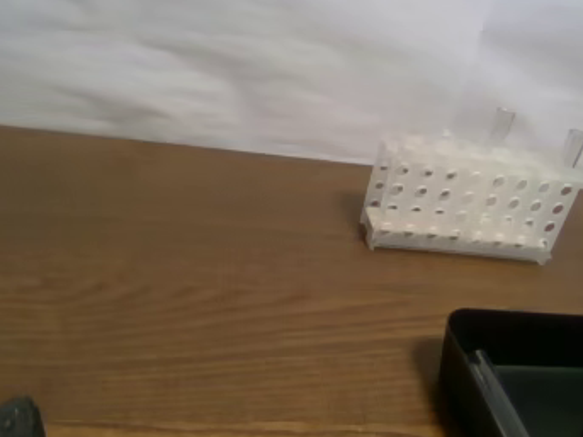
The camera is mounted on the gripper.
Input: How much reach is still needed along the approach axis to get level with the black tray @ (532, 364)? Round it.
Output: About 24 cm.
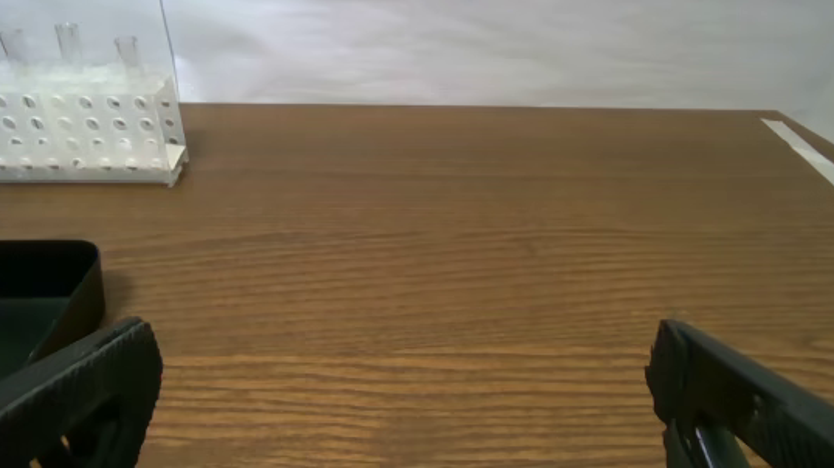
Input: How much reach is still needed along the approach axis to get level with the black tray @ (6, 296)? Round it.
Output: About 15 cm.
